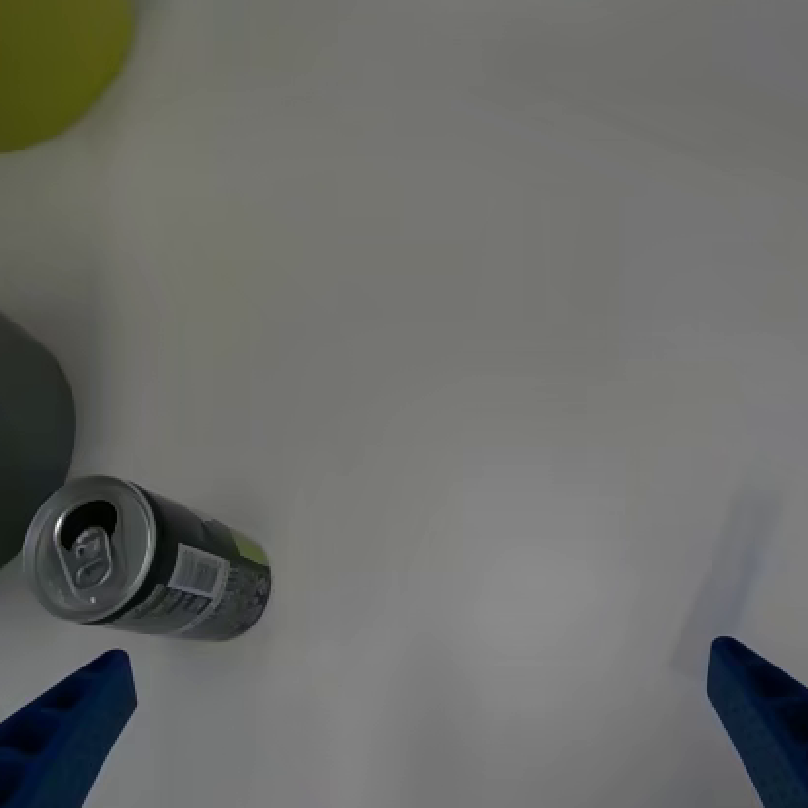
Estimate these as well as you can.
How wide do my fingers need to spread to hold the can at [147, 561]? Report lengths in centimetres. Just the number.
5.0
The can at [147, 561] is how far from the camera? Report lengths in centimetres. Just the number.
26.6
